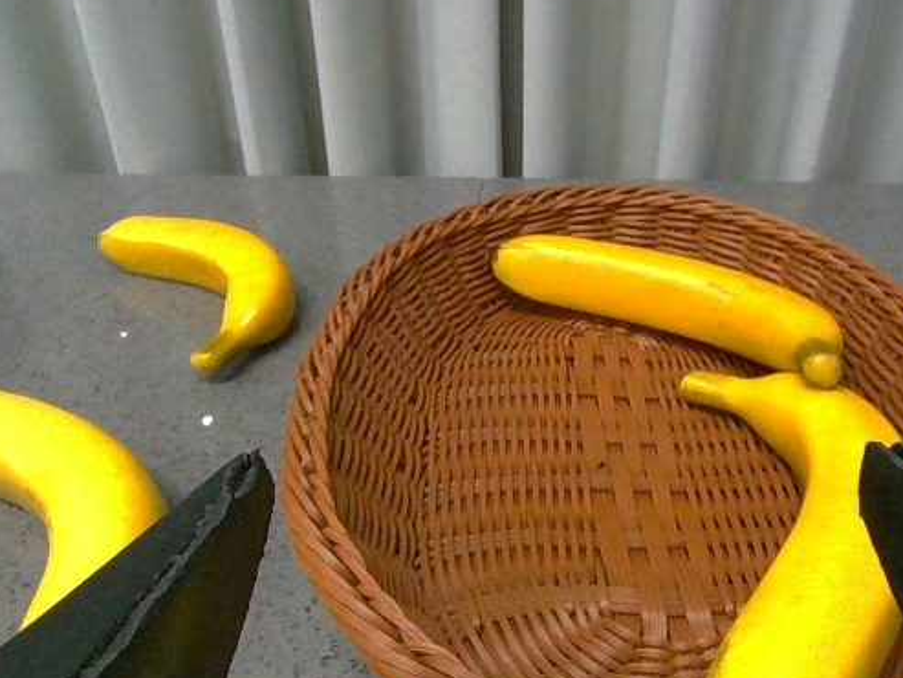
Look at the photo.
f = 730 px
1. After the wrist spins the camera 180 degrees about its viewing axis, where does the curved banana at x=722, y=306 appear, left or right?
left
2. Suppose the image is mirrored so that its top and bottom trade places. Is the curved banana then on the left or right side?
right
